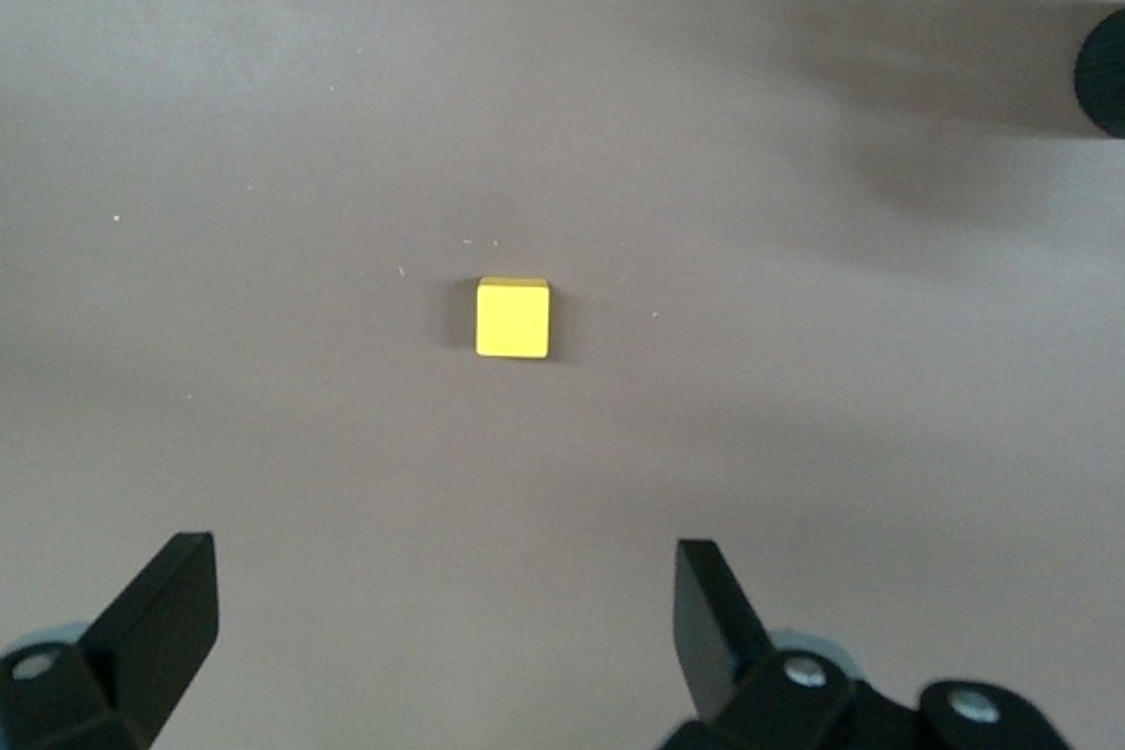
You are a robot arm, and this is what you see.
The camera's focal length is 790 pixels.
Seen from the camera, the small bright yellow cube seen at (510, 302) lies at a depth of 539 millimetres.
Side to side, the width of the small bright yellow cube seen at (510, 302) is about 47 millimetres.
